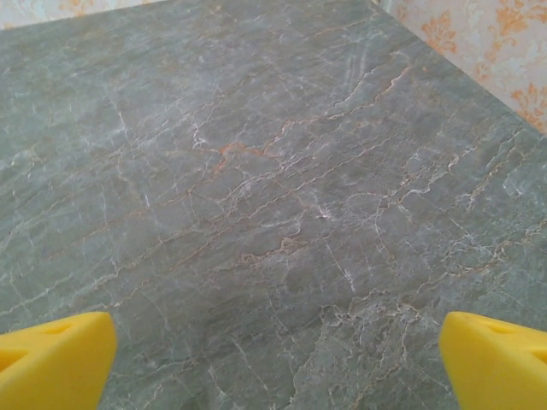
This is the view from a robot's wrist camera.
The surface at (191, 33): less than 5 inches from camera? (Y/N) N
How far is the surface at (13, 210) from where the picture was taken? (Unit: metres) It's about 0.20 metres away.
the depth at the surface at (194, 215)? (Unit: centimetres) 19 centimetres or so.
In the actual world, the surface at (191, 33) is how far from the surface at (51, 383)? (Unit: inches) I'd say 13 inches.
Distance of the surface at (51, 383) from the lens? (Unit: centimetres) I'd estimate 7 centimetres.
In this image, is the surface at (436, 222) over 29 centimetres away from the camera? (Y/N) N
